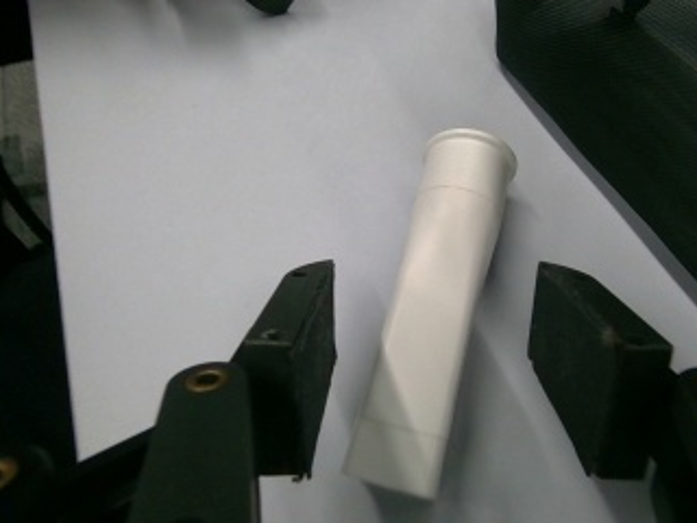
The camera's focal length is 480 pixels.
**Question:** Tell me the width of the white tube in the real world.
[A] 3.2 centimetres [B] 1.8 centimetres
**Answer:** [B] 1.8 centimetres

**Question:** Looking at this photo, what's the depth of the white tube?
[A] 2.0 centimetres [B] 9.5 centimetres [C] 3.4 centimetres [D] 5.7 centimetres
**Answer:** [B] 9.5 centimetres

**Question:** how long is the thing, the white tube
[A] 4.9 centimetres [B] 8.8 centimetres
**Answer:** [B] 8.8 centimetres

